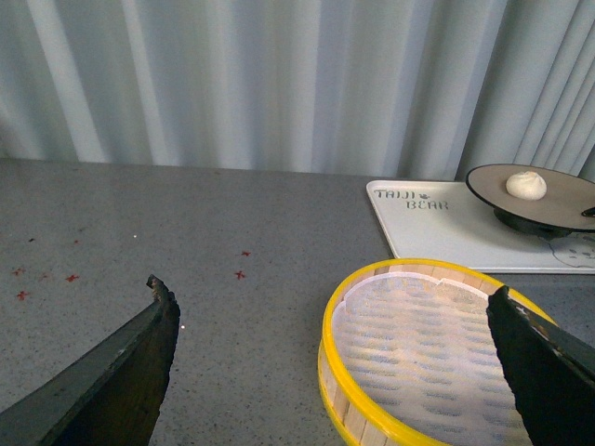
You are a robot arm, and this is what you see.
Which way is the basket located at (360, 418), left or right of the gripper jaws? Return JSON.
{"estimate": "right"}
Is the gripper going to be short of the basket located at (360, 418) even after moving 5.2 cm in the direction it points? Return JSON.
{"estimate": true}
